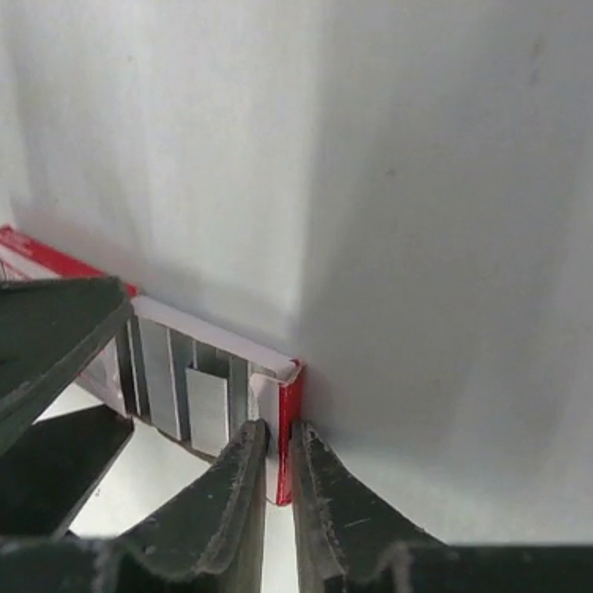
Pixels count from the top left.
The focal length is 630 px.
Prompt: Is the robot's tool lined up with the point near (205, 395), allowing 1.4 inches of error? Return a boolean.
Response: true

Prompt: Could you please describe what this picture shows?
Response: The picture shows dark gripper fingers at the end of an open red and white box containing grey strips, set against a pale, plain background.

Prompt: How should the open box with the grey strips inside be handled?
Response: It should be gripped gently and kept level so that its thin walls are not crushed and its contents do not fall out.

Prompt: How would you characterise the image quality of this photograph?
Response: The photograph is somewhat soft and grainy, with limited fine detail.

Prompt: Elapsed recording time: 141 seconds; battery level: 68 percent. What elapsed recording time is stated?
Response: 141 seconds

